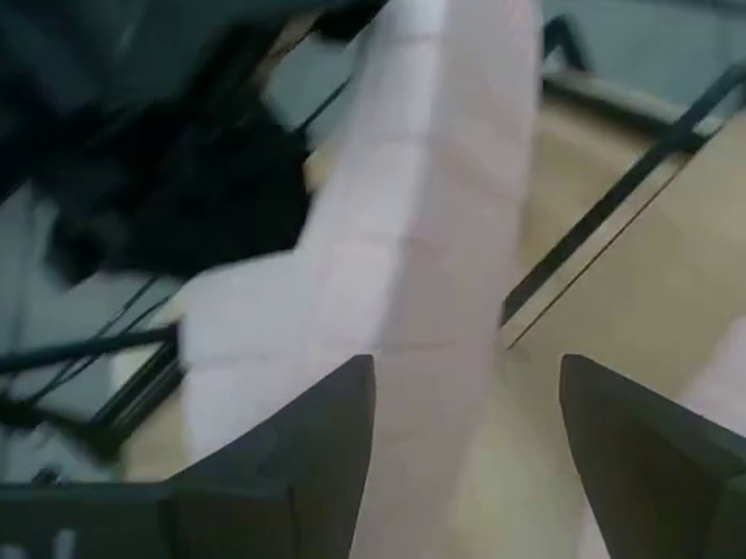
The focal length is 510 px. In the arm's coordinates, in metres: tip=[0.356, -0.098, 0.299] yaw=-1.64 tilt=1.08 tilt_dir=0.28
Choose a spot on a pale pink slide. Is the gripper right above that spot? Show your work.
Pale pink slide: at (431, 203)
Where the gripper would land: (651, 505)
Gap right in the image ≈ 0.000 m
Gap up in the image ≈ 0.036 m
Image right, in the arm's axes = (cos(yaw), sin(yaw)) = (cos(-1.64), sin(-1.64)) = (-0.069, -0.998)
Image up, in the arm's axes = (-sin(yaw), cos(yaw)) = (0.998, -0.069)
Move = gap right × image right + gap up × image up = 0.000 × (-0.069, -0.998) + 0.036 × (0.998, -0.069) = (0.036, -0.002) m
Target = tip + move = (0.356, -0.098) + (0.036, -0.002) = (0.392, -0.100) m
Distance to move = √(0.036² + (-0.002)²) = 0.036 m
Lined up (within 0.02 m)? 0.036 ≥ 0.02, so no
